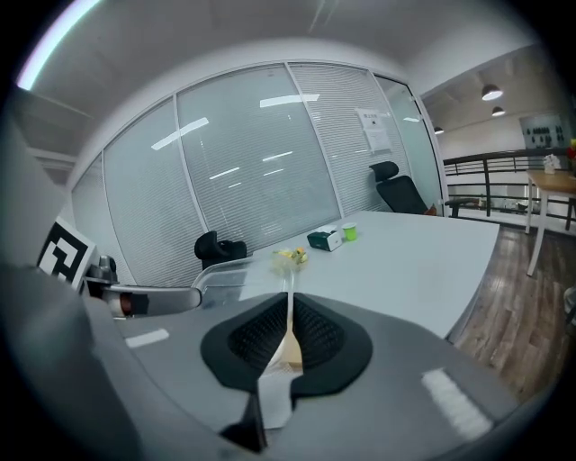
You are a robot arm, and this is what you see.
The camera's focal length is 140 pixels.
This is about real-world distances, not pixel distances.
Measured point to point, the spot at [348, 244] and the spot at [229, 185] are 895 millimetres apart.
The range from the camera to the spot at [306, 188] is 1046 millimetres.
In this image, the depth of the spot at [229, 185] is roughly 942 millimetres.
In this image, the depth of the spot at [210, 239] is roughly 715 millimetres.
In this image, the spot at [325, 137] is behind the spot at [348, 244] by roughly 400 millimetres.
